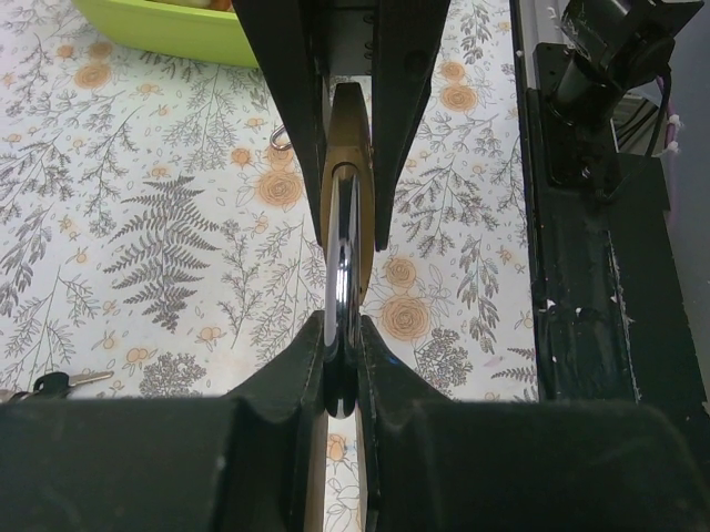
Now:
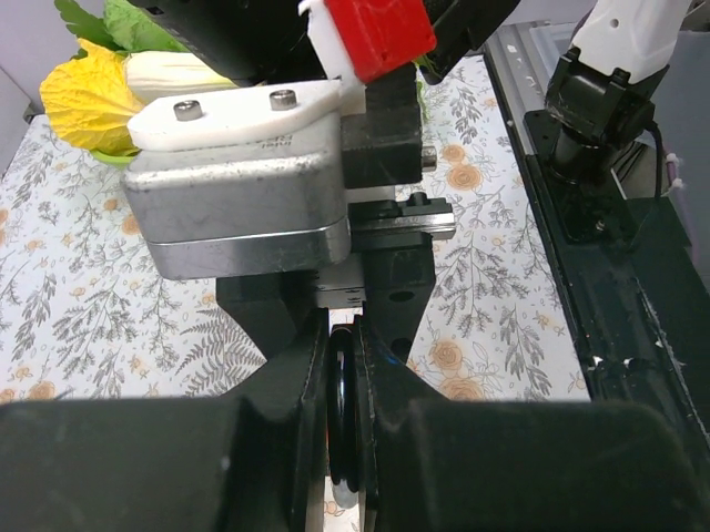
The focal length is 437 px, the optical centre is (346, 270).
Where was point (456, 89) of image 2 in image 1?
[471, 4]
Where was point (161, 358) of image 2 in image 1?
[96, 223]
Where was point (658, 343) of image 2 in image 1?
[613, 297]
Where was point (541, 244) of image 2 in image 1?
[522, 180]
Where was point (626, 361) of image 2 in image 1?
[578, 310]
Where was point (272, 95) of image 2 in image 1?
out of view
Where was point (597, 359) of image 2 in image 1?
[550, 303]
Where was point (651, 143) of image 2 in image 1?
[658, 101]
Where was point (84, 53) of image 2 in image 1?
out of view
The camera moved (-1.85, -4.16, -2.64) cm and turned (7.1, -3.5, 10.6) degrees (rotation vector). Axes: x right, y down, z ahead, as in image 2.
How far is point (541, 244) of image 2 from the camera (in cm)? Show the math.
Same point in image 1: (522, 180)
Lens distortion: small
Corrected for the turn = (522, 180) rotated by (-7.1, 3.5, -10.6) degrees = (534, 200)
Disparity in y = 200 − 244 = -44 px
Pixels from centre = 200 − 270 = -70 px
Depth = (focal length × move down − pixels from centre × move ahead) / disparity = (437 × (-4.16) − (-70) × (-2.64)) / (-44) = (-1817.92 − 184.8) / (-44) = -2002.72 / (-44) = 45.5 cm
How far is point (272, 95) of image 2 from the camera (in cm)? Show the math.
Same point in image 1: out of view, so can't triangulate
Depth ≈ 8.2 cm
